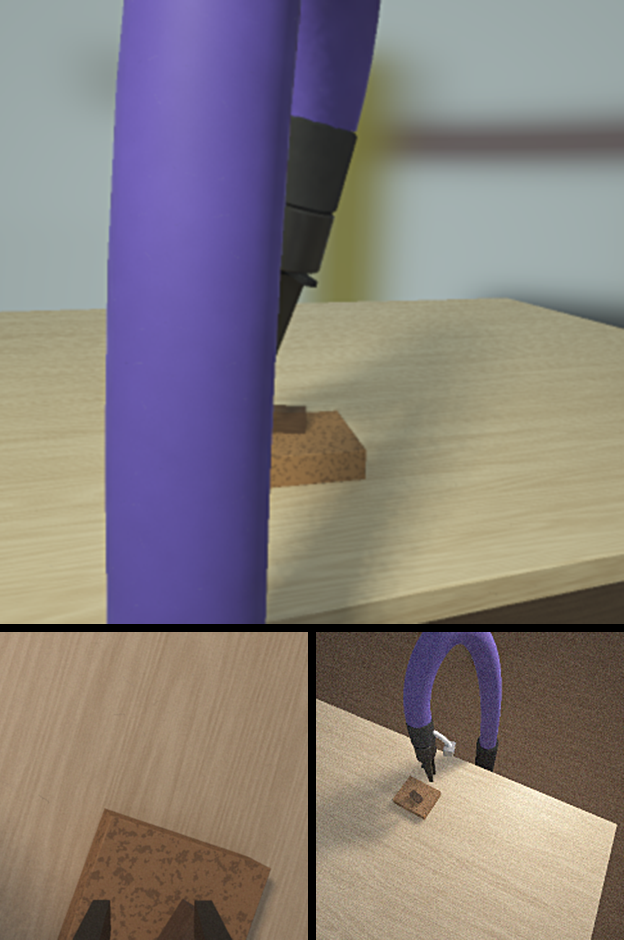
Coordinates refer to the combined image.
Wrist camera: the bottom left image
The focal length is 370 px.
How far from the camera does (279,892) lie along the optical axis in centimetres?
28.8

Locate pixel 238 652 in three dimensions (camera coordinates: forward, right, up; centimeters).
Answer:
(26.5, 6.0, 9.5)

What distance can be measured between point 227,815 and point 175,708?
85 mm

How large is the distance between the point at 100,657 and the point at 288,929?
0.245 metres

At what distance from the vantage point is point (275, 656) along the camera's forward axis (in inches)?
10.73

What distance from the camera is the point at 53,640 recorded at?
23.4 centimetres

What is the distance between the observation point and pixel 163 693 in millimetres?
254

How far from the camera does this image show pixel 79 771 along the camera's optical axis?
0.244 m

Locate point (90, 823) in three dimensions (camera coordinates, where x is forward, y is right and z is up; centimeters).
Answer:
(24.8, -4.2, -2.5)

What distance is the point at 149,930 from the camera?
22.8 cm

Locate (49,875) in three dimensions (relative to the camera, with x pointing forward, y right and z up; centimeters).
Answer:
(24.4, -6.8, -5.8)

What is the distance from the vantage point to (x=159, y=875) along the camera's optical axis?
22.7cm

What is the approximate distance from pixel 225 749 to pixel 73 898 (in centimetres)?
14.5

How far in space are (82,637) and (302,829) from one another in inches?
8.32

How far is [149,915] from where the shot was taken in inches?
8.96

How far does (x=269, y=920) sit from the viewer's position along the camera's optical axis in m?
0.288
